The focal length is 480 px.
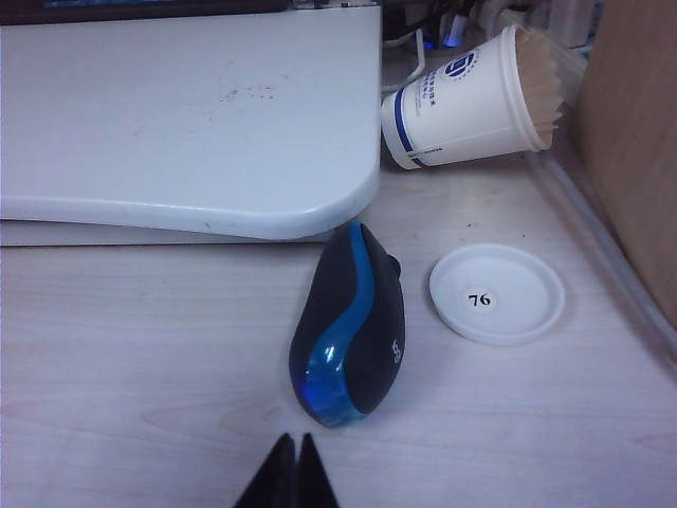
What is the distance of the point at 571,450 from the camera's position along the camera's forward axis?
0.653 ft

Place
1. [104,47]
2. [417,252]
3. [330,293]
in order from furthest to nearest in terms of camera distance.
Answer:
[104,47] → [417,252] → [330,293]

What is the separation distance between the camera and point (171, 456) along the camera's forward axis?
8.31 inches

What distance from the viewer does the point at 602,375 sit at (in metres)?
0.22

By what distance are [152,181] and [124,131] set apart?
0.216 ft

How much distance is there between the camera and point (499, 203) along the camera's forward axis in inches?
12.22

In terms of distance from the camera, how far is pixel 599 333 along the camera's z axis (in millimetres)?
236

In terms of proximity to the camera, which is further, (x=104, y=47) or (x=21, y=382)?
(x=104, y=47)

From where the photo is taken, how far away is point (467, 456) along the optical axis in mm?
201

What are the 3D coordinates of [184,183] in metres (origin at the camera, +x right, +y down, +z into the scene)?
(-0.087, -0.037, 0.262)

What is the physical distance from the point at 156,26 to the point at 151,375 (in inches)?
13.09

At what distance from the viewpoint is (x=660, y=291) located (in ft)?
0.77

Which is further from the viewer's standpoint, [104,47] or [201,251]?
[104,47]

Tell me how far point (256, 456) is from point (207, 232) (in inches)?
4.44

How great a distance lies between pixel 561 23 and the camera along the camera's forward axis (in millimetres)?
417

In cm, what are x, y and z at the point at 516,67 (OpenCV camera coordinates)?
(9.1, -9.8, 25.6)

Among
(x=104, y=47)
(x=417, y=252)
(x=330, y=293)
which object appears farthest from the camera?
(x=104, y=47)

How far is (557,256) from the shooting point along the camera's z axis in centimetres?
27.4

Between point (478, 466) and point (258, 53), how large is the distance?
0.32m

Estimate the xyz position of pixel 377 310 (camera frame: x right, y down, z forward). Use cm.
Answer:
(1.3, 2.4, 19.8)

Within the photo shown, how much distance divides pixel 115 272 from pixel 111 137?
86mm

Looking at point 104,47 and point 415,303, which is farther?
point 104,47

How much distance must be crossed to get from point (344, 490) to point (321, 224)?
0.12 metres
